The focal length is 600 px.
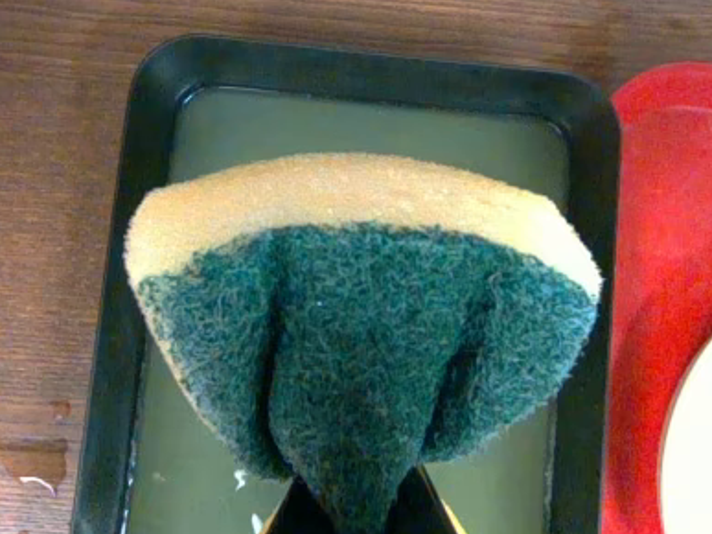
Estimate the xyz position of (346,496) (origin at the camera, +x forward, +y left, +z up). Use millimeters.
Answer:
(73, 1, -28)

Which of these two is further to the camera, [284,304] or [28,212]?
[28,212]

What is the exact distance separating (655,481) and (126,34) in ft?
1.004

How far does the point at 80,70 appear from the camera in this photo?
0.890ft

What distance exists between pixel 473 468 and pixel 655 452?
7.9cm

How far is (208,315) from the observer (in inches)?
2.60

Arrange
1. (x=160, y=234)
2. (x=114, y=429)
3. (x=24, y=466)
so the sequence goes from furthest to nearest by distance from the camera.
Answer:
(x=24, y=466), (x=114, y=429), (x=160, y=234)

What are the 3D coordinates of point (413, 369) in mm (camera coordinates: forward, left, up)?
(72, -7, -12)

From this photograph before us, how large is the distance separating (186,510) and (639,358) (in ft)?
0.662

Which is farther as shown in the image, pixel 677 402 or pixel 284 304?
pixel 677 402

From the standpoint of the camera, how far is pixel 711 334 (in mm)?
256

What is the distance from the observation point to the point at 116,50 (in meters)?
0.272

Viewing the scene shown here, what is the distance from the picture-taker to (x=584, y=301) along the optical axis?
6.9 centimetres

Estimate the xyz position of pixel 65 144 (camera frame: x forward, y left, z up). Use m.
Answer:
(0.268, 0.130, 0.055)

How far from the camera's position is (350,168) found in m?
0.066

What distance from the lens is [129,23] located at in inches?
10.76

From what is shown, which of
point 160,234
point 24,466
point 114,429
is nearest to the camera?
point 160,234

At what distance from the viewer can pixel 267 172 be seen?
0.067 meters

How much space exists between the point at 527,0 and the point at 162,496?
272 mm

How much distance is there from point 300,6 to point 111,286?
0.152m

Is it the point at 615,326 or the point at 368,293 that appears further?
the point at 615,326

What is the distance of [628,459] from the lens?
0.251 meters

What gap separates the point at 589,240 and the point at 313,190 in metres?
0.202
